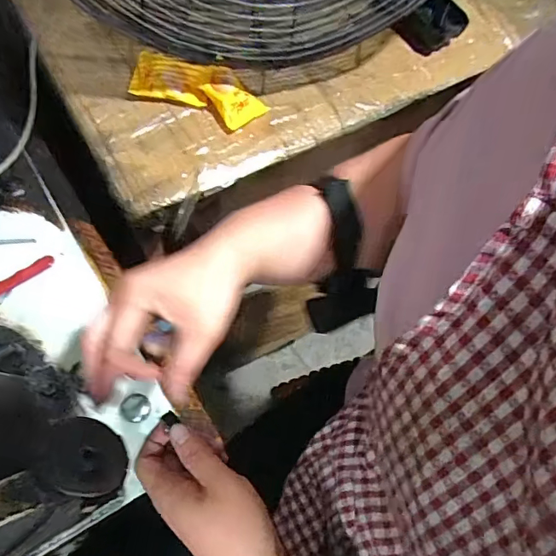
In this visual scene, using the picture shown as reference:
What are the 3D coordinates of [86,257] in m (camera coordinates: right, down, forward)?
(-0.191, -0.018, 0.461)

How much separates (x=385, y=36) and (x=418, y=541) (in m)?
0.509

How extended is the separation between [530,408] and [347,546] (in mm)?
200

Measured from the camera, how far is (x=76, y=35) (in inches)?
20.41

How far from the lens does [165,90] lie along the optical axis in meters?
0.491

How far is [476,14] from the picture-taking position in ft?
2.062

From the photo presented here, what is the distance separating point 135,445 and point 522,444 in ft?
0.945

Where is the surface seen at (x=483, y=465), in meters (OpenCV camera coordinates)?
(0.096, 0.090, 0.230)

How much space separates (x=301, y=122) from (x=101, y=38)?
0.226m

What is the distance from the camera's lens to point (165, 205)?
458 millimetres

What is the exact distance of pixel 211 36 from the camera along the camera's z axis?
53.1 centimetres

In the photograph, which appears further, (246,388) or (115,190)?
(246,388)

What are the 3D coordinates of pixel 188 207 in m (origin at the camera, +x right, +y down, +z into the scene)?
(-0.089, -0.065, 0.471)

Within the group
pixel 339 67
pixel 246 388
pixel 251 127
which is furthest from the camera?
pixel 246 388

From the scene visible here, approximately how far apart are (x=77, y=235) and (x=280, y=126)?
23.4cm

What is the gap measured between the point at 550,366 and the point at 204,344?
0.650 feet

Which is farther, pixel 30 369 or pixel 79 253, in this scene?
pixel 79 253

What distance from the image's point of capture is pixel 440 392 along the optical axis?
0.797 ft

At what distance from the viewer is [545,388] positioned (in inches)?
8.18

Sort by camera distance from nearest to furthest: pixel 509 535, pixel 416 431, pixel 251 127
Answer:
pixel 509 535, pixel 416 431, pixel 251 127

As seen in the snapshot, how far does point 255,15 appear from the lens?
0.543 metres

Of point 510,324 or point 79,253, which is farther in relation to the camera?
point 79,253

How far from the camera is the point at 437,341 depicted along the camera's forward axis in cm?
25.2
